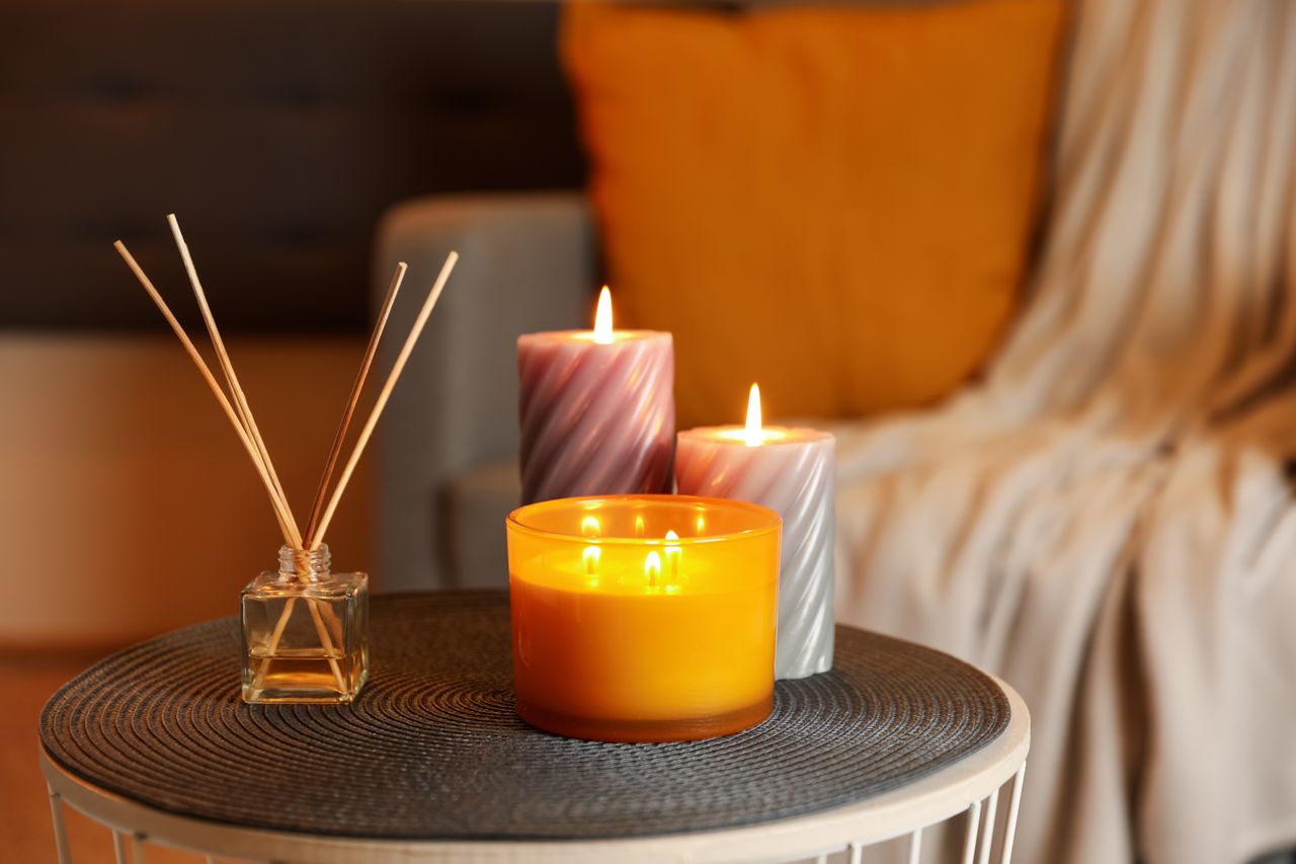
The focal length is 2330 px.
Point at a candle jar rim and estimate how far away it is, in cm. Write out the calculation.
Location: (685, 541)
Edges: (507, 521), (782, 521)
Apparent size = 782 − 507 = 275 px
True size ≈ 11.5 cm
Depth = focal length × true size / apparent size = 2330 × 11.5 / 275 = 97.4 cm
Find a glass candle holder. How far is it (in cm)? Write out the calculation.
Location: (644, 615)
Edges: (512, 613), (777, 615)
Apparent size = √((777 − 512)² + (615 − 613)²) = 265 px
True size ≈ 10.8 cm
Depth = focal length × true size / apparent size = 2330 × 10.8 / 265 = 95.0 cm
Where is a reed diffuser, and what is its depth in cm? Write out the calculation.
Location: (304, 580)
Edges: (171, 214), (315, 701)
Apparent size = √((315 − 171)² + (701 − 214)²) = 508 px
True size ≈ 21.6 cm
Depth = focal length × true size / apparent size = 2330 × 21.6 / 508 = 99.1 cm
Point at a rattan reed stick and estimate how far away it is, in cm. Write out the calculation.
Location: (231, 374)
Edges: (169, 213), (299, 548)
Apparent size = √((299 − 169)² + (548 − 213)²) = 359 px
True size ≈ 15.3 cm
Depth = focal length × true size / apparent size = 2330 × 15.3 / 359 = 99.3 cm
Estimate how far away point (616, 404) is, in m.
1.065
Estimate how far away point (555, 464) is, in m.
1.077
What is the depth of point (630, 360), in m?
1.062
